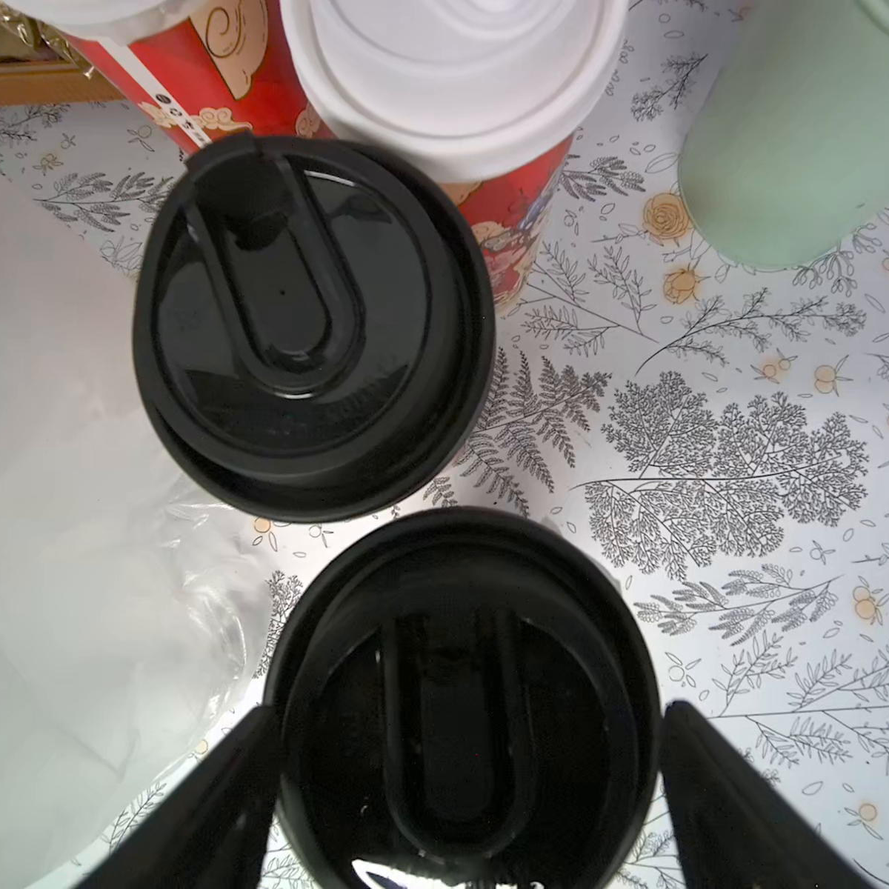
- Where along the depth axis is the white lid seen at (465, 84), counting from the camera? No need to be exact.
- Around 12 cm.
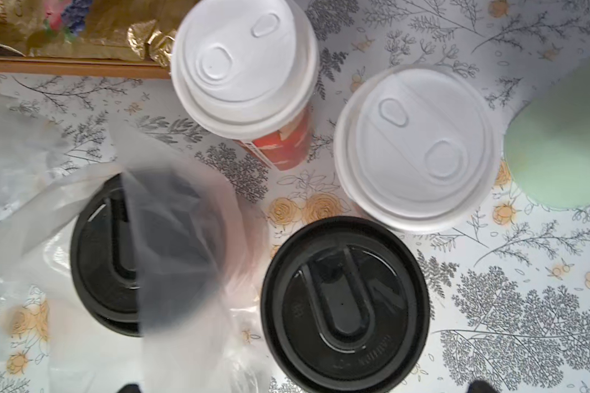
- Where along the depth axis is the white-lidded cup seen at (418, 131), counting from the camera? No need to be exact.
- Around 20 cm.
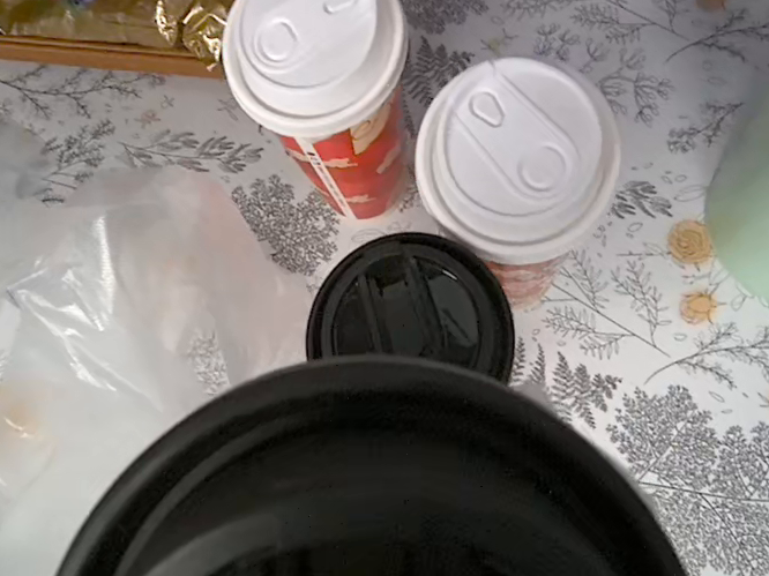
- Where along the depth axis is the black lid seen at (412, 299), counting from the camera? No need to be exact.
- Around 32 cm.
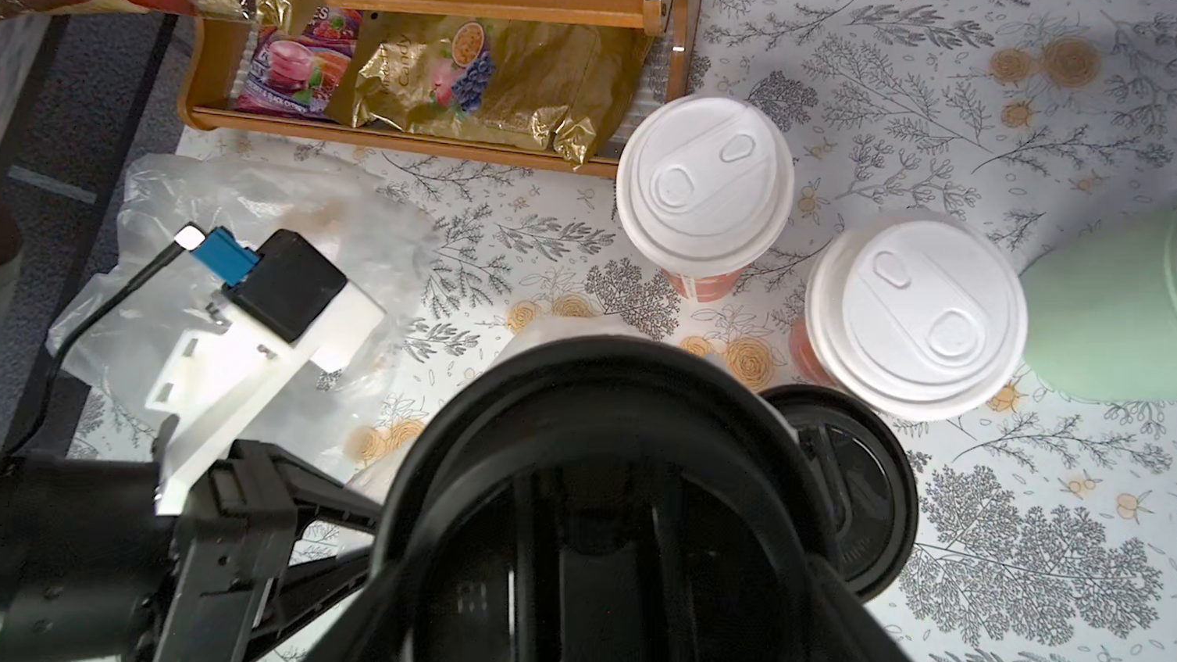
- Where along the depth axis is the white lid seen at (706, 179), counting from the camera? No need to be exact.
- Around 26 cm.
